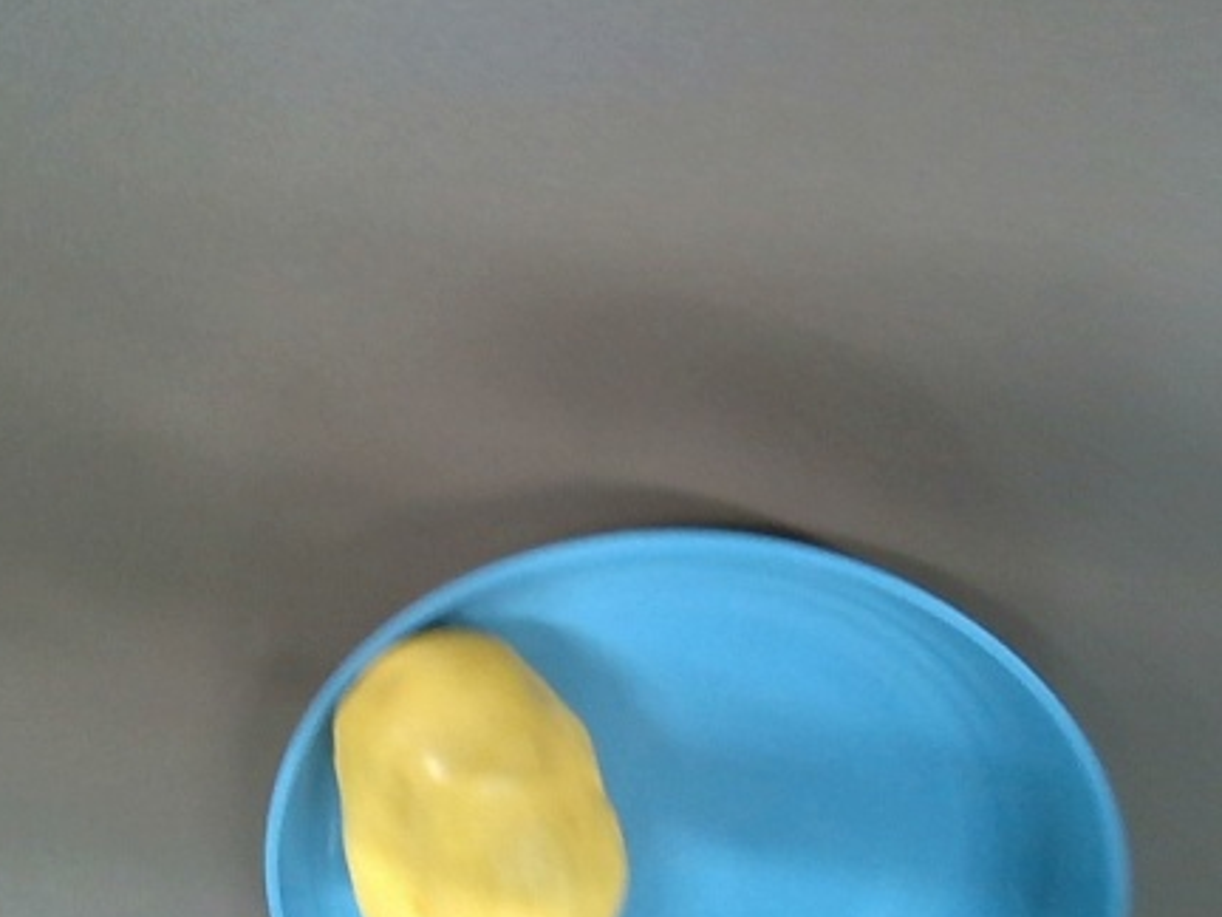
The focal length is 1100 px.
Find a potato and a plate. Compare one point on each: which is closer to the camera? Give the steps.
Potato: at (482, 822), depth ≈ 21.8 cm
Plate: at (875, 793), depth ≈ 25.9 cm
Compare the depths: 21.8 < 25.9
Closer: potato
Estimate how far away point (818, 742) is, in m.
0.26
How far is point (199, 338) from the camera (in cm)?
23.3
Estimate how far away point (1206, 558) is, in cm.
23.6
